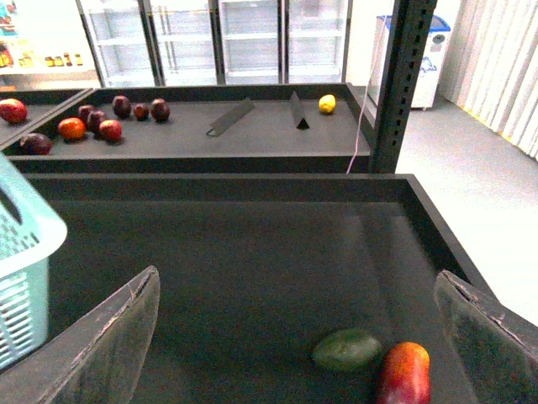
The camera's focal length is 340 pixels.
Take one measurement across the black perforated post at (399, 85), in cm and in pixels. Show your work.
True span ≈ 7.2 cm
Edge pixels: (381, 82), (414, 88)
Span in the image = √((414 - 381)² + (88 - 82)²) = 34 px
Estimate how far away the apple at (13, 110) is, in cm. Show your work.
True span ≈ 10.0 cm
Edge pixels: (13, 98), (13, 123)
Span in the image = 123 - 98 = 25 px
Distance = focal length × true span / span in the image = 340 × 10.0 / 25 = 136.0 cm
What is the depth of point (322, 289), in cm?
61.0
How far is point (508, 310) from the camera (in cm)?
8.0
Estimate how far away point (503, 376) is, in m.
0.074
